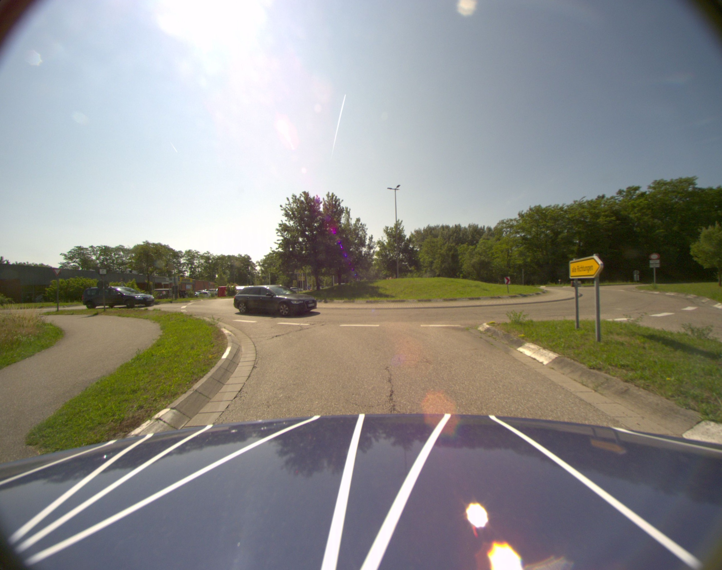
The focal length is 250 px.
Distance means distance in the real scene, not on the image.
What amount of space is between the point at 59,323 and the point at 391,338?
17065mm

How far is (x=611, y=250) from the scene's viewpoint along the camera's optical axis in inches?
1662

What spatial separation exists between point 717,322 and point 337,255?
71.4 ft

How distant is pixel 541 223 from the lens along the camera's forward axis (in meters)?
48.5

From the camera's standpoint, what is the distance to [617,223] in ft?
125

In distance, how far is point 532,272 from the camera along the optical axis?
142 ft

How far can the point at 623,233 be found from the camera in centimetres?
4131

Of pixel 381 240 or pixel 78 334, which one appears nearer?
pixel 78 334

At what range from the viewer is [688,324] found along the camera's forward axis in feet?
27.4

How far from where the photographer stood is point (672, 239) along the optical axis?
48.1 m

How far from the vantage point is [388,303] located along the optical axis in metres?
15.4

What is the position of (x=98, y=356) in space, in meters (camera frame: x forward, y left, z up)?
(6.35, 6.61, -1.72)

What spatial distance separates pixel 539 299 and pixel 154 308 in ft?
88.6

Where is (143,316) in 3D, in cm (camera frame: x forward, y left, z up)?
(1341, 1157, -153)

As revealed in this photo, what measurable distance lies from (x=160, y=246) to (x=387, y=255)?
25.2 metres

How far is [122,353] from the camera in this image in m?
6.50

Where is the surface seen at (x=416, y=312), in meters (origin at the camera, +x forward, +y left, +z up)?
(13.00, -2.78, -1.25)

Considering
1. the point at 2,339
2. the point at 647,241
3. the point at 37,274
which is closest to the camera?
the point at 2,339

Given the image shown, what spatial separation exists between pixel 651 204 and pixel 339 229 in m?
55.4

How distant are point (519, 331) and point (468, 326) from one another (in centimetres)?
224

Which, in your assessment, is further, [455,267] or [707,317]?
[455,267]

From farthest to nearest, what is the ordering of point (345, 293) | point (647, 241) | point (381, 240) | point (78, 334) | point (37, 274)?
point (647, 241) → point (37, 274) → point (381, 240) → point (345, 293) → point (78, 334)
